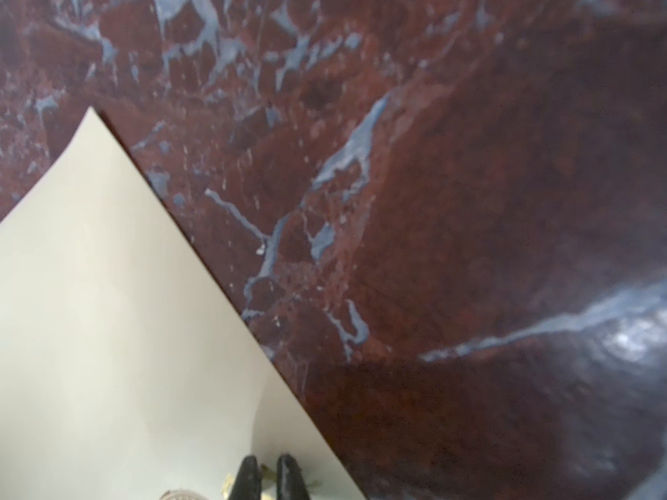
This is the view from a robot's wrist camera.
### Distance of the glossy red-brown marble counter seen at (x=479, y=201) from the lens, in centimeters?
7.5 centimeters

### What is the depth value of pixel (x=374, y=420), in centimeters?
8.6 centimeters

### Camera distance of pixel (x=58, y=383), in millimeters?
107 millimeters

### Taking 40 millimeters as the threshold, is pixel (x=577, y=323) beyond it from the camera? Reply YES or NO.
YES

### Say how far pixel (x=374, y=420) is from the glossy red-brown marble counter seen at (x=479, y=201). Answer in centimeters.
5.2 centimeters

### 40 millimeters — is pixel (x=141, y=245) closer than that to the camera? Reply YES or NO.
NO

